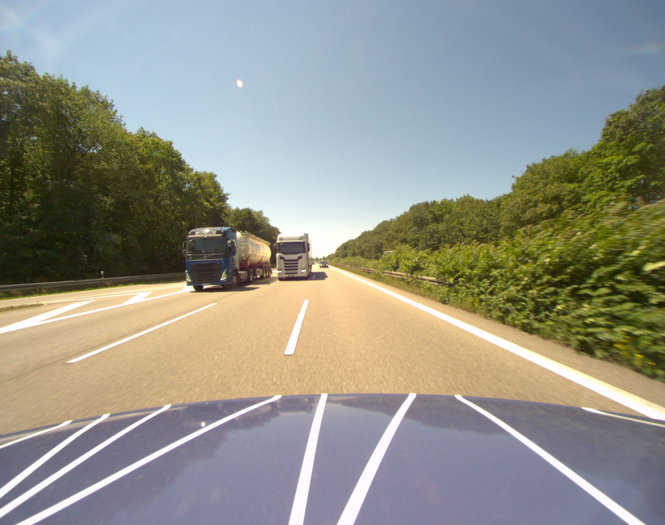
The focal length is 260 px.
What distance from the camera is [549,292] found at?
204 inches

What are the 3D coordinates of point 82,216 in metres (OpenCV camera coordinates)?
(-22.59, -4.17, 22.88)

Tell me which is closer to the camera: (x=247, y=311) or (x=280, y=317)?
(x=280, y=317)

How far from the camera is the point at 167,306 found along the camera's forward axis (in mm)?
10357

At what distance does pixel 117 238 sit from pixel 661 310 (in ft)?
122

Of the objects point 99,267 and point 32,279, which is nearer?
point 32,279

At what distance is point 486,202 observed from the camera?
64.9 m

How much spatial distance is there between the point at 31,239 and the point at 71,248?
2.81 m

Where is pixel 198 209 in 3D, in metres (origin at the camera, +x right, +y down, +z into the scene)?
(-18.73, -7.39, 36.00)

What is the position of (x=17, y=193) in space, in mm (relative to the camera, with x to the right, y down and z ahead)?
(-32262, -7096, 25743)

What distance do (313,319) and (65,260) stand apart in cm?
2719

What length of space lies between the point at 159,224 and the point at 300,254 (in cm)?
1847

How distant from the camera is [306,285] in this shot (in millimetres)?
17436

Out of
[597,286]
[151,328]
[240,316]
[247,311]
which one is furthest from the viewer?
[247,311]

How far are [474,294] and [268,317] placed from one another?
19.4ft

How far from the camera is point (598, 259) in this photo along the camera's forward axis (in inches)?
167

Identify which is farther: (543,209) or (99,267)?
(543,209)

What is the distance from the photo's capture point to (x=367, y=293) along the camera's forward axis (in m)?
12.8

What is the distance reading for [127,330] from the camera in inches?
262

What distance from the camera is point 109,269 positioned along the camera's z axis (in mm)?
25742

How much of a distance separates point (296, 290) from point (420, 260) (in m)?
6.65

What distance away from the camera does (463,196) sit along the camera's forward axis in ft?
258

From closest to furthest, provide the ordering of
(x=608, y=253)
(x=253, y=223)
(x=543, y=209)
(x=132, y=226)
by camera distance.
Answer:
(x=608, y=253) < (x=132, y=226) < (x=543, y=209) < (x=253, y=223)
